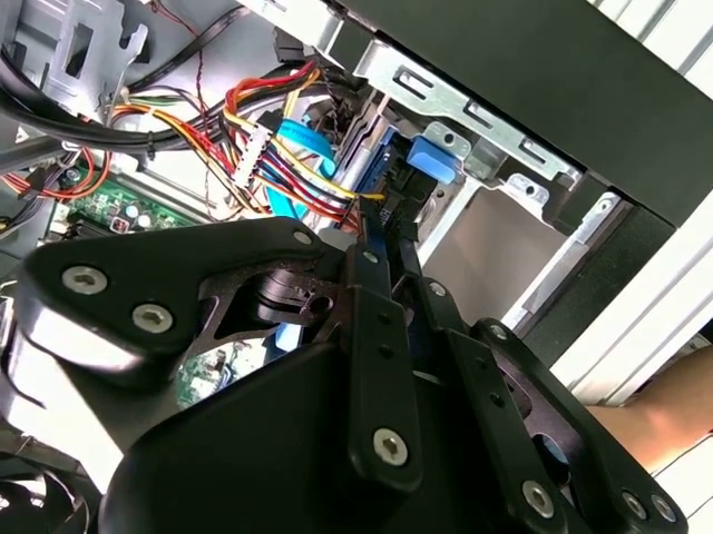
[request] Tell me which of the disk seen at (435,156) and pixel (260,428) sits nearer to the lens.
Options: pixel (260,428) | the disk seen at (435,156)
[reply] pixel (260,428)
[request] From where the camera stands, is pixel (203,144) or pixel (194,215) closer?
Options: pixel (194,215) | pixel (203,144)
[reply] pixel (203,144)
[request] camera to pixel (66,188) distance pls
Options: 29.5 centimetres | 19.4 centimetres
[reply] 29.5 centimetres
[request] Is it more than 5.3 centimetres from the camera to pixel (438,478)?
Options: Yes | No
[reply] Yes
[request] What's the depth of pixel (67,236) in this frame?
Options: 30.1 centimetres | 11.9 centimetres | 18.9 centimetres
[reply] 30.1 centimetres
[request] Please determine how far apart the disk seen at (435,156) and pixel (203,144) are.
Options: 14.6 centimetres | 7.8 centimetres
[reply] 14.6 centimetres
